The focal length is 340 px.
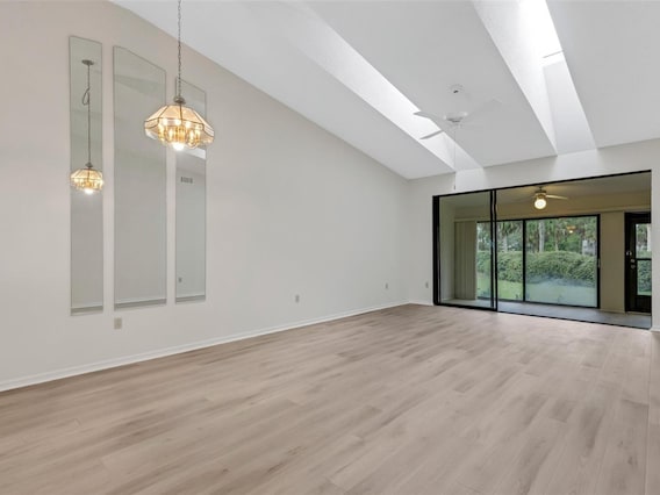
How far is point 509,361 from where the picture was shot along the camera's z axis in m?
3.61

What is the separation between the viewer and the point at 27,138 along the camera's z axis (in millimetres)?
3253

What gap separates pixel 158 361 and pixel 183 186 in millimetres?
2070

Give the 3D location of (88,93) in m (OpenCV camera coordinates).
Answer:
(-2.49, -1.59, 3.60)

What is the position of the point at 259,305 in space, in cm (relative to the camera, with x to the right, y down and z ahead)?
(-102, 84, 498)

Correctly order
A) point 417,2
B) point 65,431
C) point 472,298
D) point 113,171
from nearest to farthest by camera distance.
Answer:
point 65,431 < point 417,2 < point 113,171 < point 472,298

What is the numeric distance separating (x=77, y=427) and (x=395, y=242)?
6.27 metres

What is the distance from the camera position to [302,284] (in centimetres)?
557

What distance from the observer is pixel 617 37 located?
3175 millimetres

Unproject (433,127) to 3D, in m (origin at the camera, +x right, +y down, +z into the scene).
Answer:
(1.80, -2.07, 5.74)

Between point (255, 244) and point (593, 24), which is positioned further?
point (255, 244)

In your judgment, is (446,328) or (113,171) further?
(446,328)

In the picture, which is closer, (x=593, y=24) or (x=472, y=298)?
(x=593, y=24)

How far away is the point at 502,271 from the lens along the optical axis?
30.0 feet

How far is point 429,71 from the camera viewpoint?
3.88 metres

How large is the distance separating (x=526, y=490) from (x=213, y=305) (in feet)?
12.5

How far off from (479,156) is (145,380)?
612cm

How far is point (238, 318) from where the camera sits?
15.5 ft

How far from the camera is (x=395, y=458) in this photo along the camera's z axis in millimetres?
1972

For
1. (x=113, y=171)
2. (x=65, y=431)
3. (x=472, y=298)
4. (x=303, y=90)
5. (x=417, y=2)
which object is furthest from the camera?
(x=472, y=298)

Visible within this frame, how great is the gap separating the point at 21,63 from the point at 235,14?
6.86 feet

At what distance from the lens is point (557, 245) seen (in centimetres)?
837

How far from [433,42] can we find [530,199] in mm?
6014
